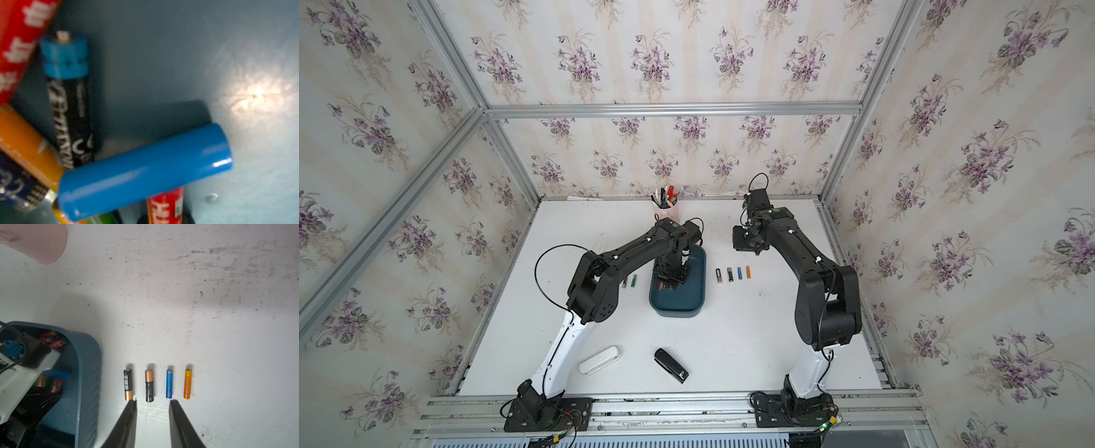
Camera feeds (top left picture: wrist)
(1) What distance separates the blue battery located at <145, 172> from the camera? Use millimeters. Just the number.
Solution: 56
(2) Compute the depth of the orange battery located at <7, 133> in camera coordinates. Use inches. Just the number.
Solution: 2.4
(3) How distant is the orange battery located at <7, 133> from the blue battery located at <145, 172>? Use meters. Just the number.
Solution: 0.043
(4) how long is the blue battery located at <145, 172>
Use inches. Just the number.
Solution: 2.0
